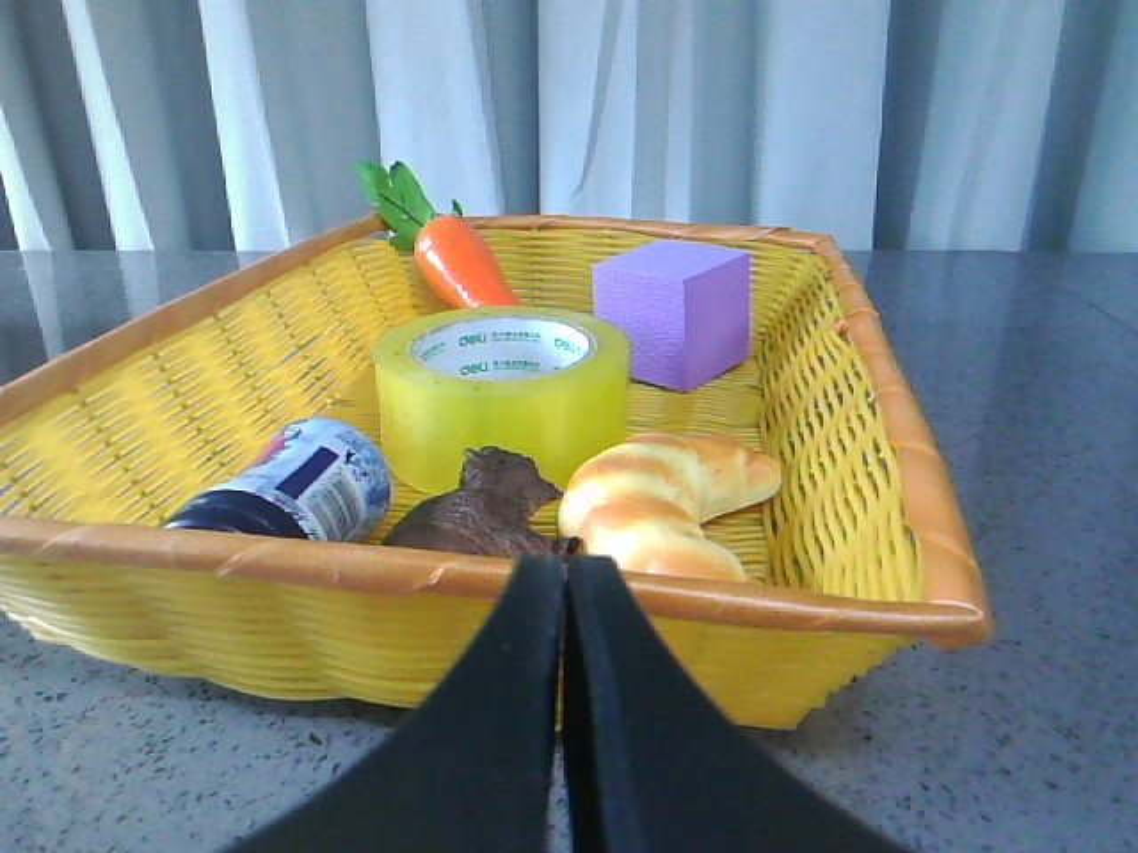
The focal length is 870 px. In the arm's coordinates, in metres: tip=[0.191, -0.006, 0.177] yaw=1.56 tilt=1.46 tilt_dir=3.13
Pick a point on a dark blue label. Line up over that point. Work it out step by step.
Dark blue label: pixel (301, 484)
Where the gripper would land: below the image
Gap right in the image ≈ -0.088 m
Gap up in the image ≈ 0.148 m
Image right, in the arm's axes = (cos(yaw), sin(yaw)) = (cos(1.56), sin(1.56)) = (0.011, 1.000)
Image up, in the arm's axes = (-sin(yaw), cos(yaw)) = (-1.000, 0.011)
Move = gap right × image right + gap up × image up = -0.088 × (0.011, 1.000) + 0.148 × (-1.000, 0.011) = (-0.149, -0.086) m
Goal = tip + move = (0.191, -0.006) + (-0.149, -0.086) = (0.042, -0.092) m
Distance to move = √((-0.149)² + (-0.086)²) = 0.172 m
Lined up before moving (within 0.02 m)? 0.172 ≥ 0.02, so no
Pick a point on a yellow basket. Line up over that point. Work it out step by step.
Yellow basket: pixel (233, 613)
Where the gripper would land: below the image
Gap right in the image ≈ -0.087 m
Gap up in the image ≈ 0.085 m
Image right, in the arm's axes = (cos(yaw), sin(yaw)) = (cos(1.56), sin(1.56)) = (0.011, 1.000)
Image up, in the arm's axes = (-sin(yaw), cos(yaw)) = (-1.000, 0.011)
Move = gap right × image right + gap up × image up = -0.087 × (0.011, 1.000) + 0.085 × (-1.000, 0.011) = (-0.086, -0.086) m
Goal = tip + move = (0.191, -0.006) + (-0.086, -0.086) = (0.105, -0.092) m
Distance to move = √((-0.086)² + (-0.086)²) = 0.122 m
Lined up before moving (within 0.02 m)? 0.122 ≥ 0.02, so no
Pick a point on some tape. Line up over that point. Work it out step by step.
Tape: pixel (502, 397)
Where the gripper would land: below the image
Gap right in the image ≈ -0.027 m
Gap up in the image ≈ 0.203 m
Image right, in the arm's axes = (cos(yaw), sin(yaw)) = (cos(1.56), sin(1.56)) = (0.011, 1.000)
Image up, in the arm's axes = (-sin(yaw), cos(yaw)) = (-1.000, 0.011)
Move = gap right × image right + gap up × image up = -0.027 × (0.011, 1.000) + 0.203 × (-1.000, 0.011) = (-0.203, -0.025) m
Goal = tip + move = (0.191, -0.006) + (-0.203, -0.025) = (-0.012, -0.031) m
Distance to move = √((-0.203)² + (-0.025)²) = 0.205 m
Lined up before moving (within 0.02 m)? 0.205 ≥ 0.02, so no
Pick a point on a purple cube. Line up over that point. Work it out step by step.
Purple cube: pixel (674, 311)
Where the gripper would land: below the image
Gap right in the image ≈ 0.051 m
Gap up in the image ≈ 0.315 m
Image right, in the arm's axes = (cos(yaw), sin(yaw)) = (cos(1.56), sin(1.56)) = (0.011, 1.000)
Image up, in the arm's axes = (-sin(yaw), cos(yaw)) = (-1.000, 0.011)
Move = gap right × image right + gap up × image up = 0.051 × (0.011, 1.000) + 0.315 × (-1.000, 0.011) = (-0.314, 0.054) m
Goal = tip + move = (0.191, -0.006) + (-0.314, 0.054) = (-0.123, 0.048) m
Distance to move = √((-0.314)² + 0.054²) = 0.319 m
Lined up before moving (within 0.02 m)? 0.319 ≥ 0.02, so no
